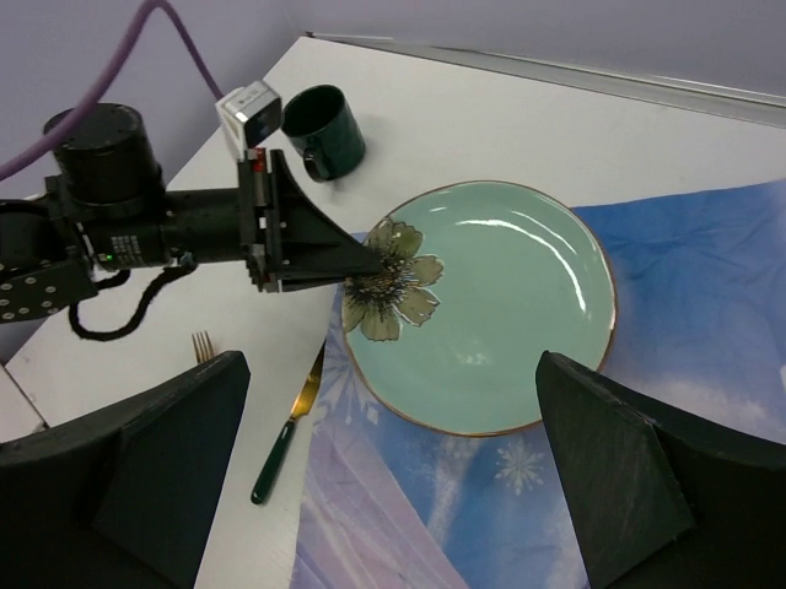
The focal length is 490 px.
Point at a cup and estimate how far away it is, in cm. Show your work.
Position in the image: (339, 156)
Opposite edges: (302, 92), (344, 175)
Size in the image = sqrt((344 - 302)**2 + (175 - 92)**2) = 93 px
Real size ~ 11.7 cm
Distance = focal length * real size / size in the image = 490 * 11.7 / 93 = 61.6 cm
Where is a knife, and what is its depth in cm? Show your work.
Position in the image: (263, 485)
Opposite edges: (255, 503), (323, 361)
Size in the image = sqrt((323 - 255)**2 + (503 - 361)**2) = 157 px
Real size ~ 15.0 cm
Distance = focal length * real size / size in the image = 490 * 15.0 / 157 = 46.8 cm
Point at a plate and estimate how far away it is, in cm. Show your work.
Position in the image: (495, 279)
Opposite edges: (376, 395), (575, 217)
Size in the image = sqrt((575 - 376)**2 + (395 - 217)**2) = 267 px
Real size ~ 18.9 cm
Distance = focal length * real size / size in the image = 490 * 18.9 / 267 = 34.7 cm
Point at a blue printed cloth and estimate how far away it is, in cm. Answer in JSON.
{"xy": [410, 506], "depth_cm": 41.3}
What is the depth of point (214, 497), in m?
0.123
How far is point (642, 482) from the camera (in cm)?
8.4
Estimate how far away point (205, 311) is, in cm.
60.1
